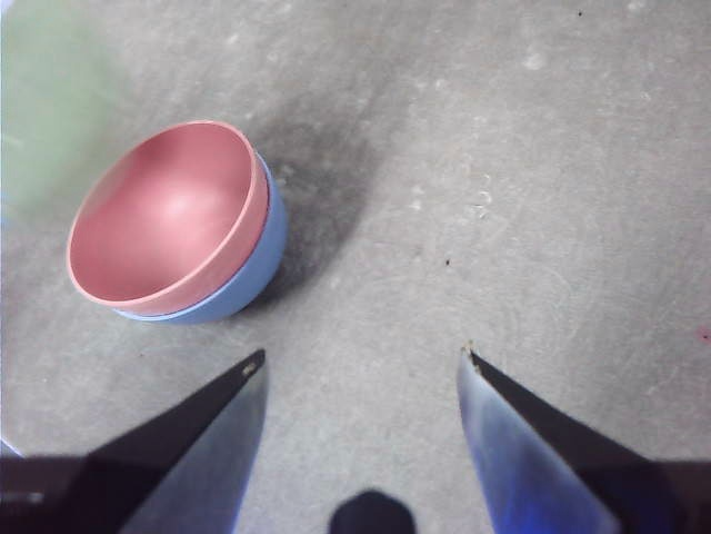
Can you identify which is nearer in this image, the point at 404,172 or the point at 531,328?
the point at 531,328

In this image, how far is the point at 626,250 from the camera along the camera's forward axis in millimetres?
321

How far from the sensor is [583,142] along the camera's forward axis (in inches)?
14.18

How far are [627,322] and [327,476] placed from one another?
8.28 inches

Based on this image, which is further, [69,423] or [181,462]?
[69,423]

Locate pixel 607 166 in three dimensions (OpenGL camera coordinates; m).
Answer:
(0.167, 0.068, -0.347)

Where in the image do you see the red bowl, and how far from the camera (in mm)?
(168,213), 408 mm

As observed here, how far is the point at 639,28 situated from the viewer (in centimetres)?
38.4

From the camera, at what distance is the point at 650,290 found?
307mm

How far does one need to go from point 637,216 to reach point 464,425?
0.27 metres

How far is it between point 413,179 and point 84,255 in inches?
9.67

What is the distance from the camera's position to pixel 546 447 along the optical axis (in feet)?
0.28

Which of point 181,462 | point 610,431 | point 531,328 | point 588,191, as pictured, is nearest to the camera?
point 181,462

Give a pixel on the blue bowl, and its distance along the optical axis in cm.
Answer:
[240, 285], 32.0 cm

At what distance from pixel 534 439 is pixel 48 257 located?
522 mm

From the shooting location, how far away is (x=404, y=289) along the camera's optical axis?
35.8cm

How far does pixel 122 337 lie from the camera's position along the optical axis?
1.377 feet

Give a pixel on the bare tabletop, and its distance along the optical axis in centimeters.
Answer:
[533,199], 35.4 centimeters

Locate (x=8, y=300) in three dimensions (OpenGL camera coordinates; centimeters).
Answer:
(-33.9, -3.4, -47.8)

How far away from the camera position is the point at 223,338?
0.39 meters
